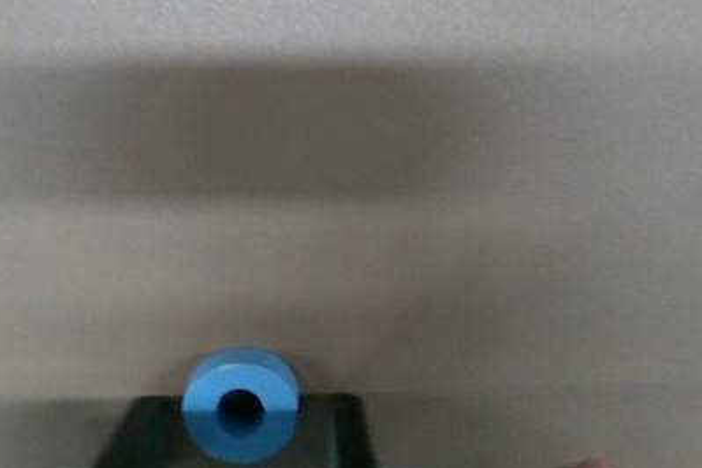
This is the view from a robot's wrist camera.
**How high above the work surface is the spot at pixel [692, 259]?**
Roughly 0 mm.

